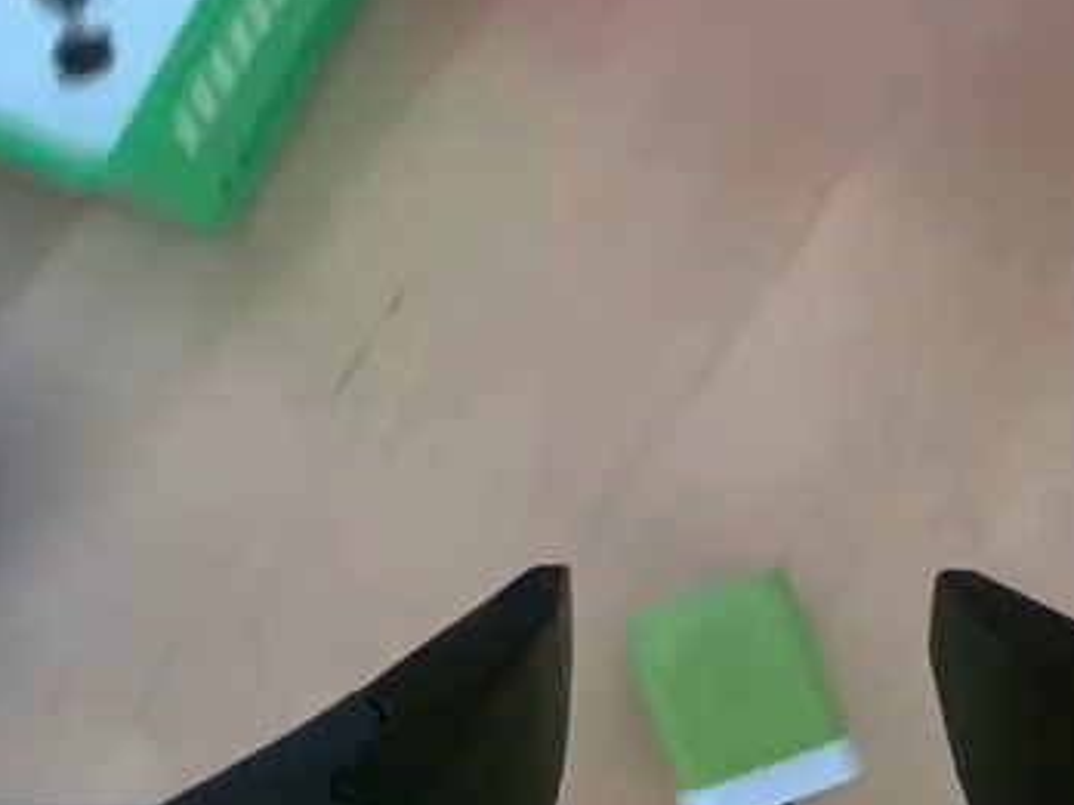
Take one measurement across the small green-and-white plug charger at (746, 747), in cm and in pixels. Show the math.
True span ≈ 2.9 cm
Edge pixels: (674, 772), (837, 716)
Span in the image = √((837 − 674)² + (772 − 716)²) = 172 px
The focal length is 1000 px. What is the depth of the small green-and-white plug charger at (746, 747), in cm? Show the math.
Depth = focal length × true span ÷ span in the image = 1000 × 2.9 ÷ 172 = 16.9 cm
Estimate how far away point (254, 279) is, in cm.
22.1
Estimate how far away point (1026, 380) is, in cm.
21.4
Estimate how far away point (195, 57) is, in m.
0.18
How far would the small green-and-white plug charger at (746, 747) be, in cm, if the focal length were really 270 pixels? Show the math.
Depth = focal length × true span ÷ span in the image = 270 × 2.9 ÷ 172 = 4.6 cm
